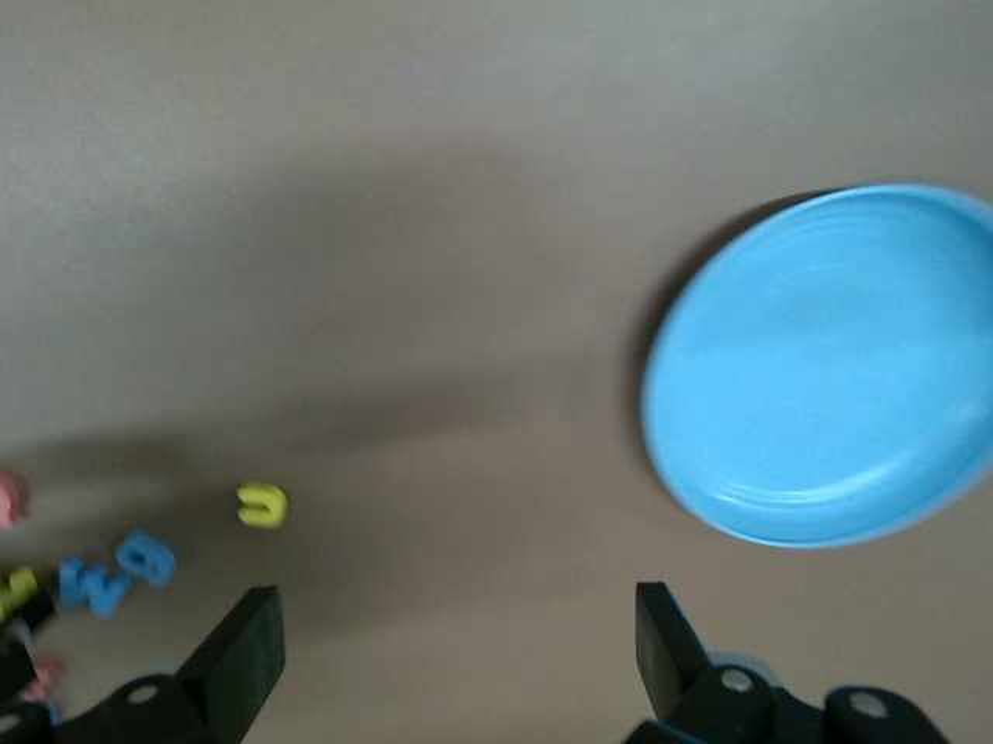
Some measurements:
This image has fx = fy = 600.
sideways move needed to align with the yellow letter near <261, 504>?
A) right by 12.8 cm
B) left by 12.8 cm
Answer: B
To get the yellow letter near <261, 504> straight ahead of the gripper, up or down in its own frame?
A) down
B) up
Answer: A
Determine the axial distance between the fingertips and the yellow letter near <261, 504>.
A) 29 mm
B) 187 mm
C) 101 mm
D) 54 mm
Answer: B
